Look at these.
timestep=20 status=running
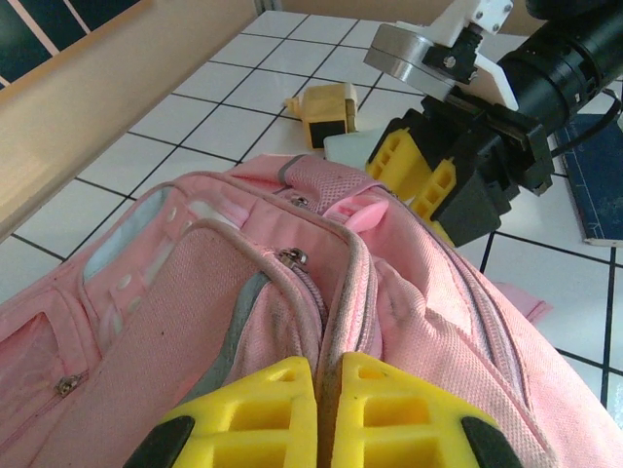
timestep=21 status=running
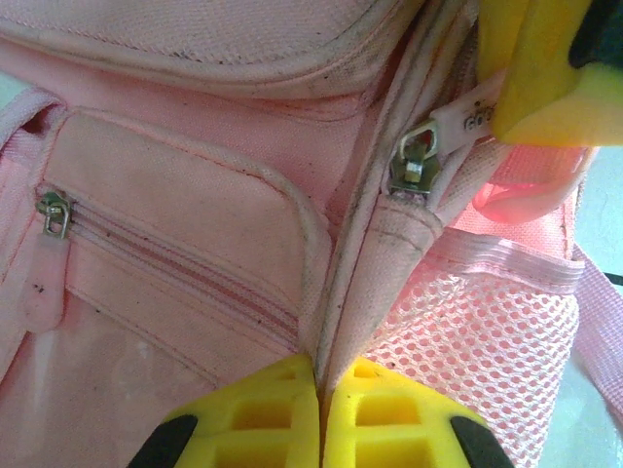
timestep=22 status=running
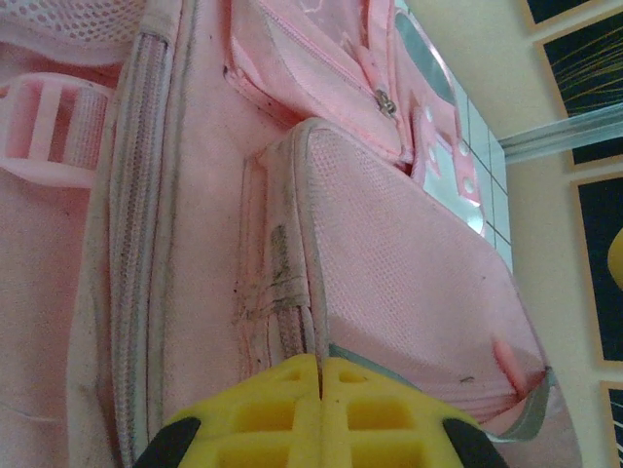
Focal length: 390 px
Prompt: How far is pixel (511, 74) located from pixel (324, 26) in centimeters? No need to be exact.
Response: 56

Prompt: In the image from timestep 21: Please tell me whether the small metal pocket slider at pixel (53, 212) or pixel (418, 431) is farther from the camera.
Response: small metal pocket slider at pixel (53, 212)

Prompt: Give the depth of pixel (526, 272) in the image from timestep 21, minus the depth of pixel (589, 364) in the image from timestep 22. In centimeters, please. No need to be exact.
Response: -51

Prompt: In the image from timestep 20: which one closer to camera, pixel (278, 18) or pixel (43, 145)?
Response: pixel (43, 145)

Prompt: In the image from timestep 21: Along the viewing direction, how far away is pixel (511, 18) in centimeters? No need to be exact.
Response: 8

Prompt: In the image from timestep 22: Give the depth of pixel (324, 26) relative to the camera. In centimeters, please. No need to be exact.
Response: 19

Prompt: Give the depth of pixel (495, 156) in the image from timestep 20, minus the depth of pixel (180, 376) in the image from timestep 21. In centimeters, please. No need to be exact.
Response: 10

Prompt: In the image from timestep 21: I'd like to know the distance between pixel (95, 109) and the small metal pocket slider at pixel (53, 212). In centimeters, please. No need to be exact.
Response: 4

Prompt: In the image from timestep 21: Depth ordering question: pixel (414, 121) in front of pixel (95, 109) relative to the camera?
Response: yes

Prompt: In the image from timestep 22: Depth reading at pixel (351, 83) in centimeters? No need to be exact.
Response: 19

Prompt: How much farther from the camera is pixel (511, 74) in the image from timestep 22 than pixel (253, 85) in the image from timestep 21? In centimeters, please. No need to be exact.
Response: 52

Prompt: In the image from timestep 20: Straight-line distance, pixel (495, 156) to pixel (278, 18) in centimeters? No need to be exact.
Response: 65

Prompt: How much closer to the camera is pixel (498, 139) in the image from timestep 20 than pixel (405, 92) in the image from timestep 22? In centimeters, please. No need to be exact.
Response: 4

